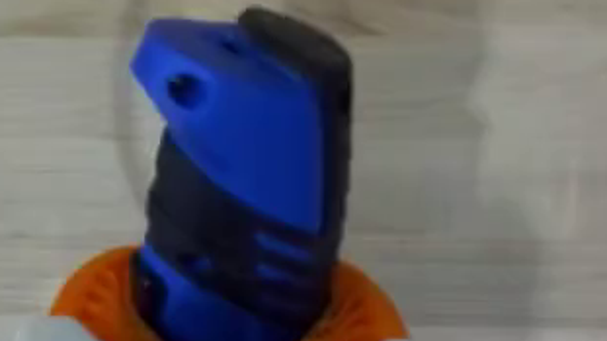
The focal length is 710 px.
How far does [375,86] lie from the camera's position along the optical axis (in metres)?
0.324

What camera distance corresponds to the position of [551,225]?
1.133ft

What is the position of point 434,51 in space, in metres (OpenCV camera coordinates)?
(0.055, -0.051, 0.321)

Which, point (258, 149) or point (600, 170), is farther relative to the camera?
point (600, 170)

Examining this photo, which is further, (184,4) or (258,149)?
(184,4)

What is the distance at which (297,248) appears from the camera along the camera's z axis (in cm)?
16.4

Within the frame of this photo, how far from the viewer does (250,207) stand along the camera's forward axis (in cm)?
16.3

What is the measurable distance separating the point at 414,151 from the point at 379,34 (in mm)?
55

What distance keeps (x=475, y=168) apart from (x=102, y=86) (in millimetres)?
172

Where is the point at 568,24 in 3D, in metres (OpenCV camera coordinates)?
(0.110, -0.061, 0.321)

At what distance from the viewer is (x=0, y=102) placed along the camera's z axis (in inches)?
12.39

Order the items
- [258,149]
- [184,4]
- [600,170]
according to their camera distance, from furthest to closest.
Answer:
[600,170] → [184,4] → [258,149]

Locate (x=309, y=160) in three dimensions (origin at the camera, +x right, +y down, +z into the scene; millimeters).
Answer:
(1, -2, 162)

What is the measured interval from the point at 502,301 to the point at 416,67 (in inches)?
4.79

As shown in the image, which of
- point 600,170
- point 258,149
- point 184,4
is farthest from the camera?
point 600,170

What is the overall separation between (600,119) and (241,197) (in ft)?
0.737

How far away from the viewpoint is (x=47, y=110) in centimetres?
31.7

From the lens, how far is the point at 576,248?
1.146 ft

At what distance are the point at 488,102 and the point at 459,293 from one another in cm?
9.2

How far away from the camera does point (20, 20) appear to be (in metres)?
0.306

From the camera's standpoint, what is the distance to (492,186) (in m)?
0.339

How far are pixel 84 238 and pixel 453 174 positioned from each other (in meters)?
0.175

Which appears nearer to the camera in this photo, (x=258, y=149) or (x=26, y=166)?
(x=258, y=149)
